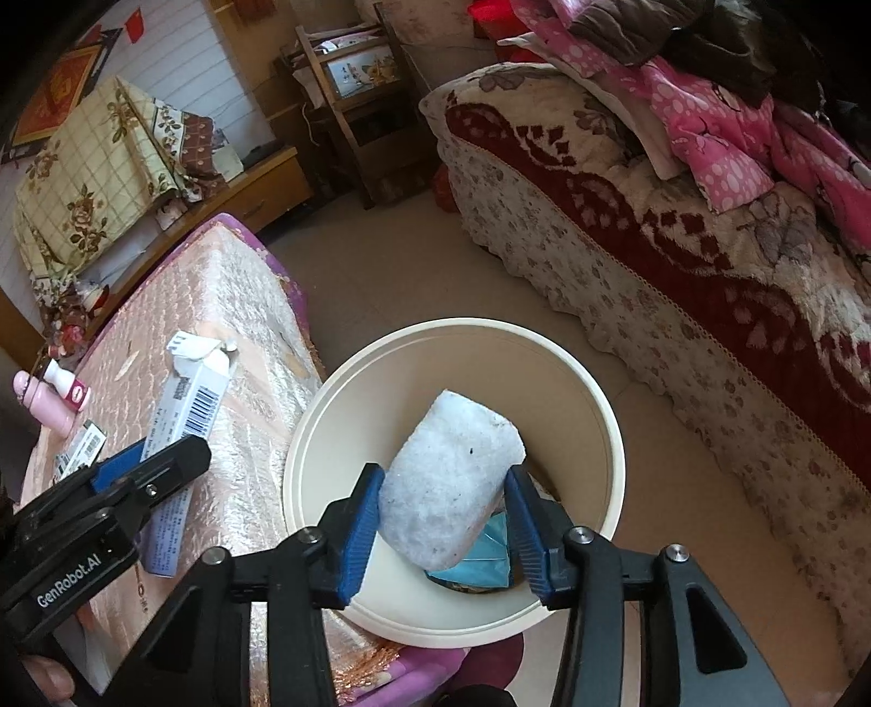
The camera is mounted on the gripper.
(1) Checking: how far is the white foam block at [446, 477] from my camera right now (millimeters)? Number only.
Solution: 101
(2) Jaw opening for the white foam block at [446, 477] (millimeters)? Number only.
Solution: 36
